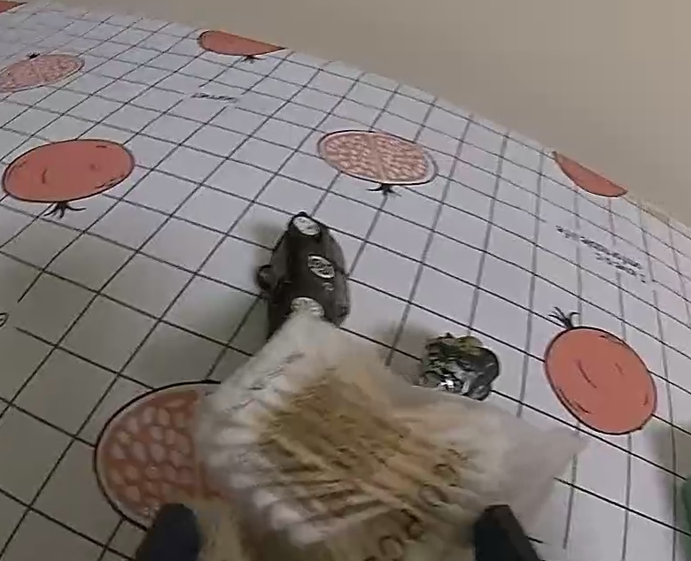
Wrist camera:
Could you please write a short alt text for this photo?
A gripper's view of a translucent packet of thin sticks, a dark object and a crumpled shiny item on a fruit-patterned grid tablecloth.

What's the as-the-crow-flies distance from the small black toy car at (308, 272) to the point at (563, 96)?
approx 0.303 meters

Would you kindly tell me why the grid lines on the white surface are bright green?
The grid lines on the white surface are actually dark, close to black, rather than bright green.

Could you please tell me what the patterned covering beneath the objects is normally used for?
It looks like a tablecloth, which is normally used to protect and decorate a table.

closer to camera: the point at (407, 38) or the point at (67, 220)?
The point at (67, 220), it seems.

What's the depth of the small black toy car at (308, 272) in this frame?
Looks like 0.197 meters.

